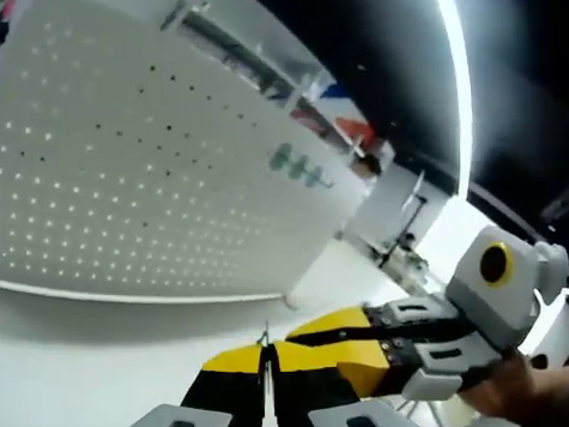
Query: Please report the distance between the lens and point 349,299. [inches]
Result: 37.7 in.
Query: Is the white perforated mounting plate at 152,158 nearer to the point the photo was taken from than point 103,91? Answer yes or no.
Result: No.
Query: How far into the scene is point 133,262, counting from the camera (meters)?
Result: 0.317 m.
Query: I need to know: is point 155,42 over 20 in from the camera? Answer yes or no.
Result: No.
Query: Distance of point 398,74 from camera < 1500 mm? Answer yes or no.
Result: No.
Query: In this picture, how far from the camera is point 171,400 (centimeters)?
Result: 24.2 cm.
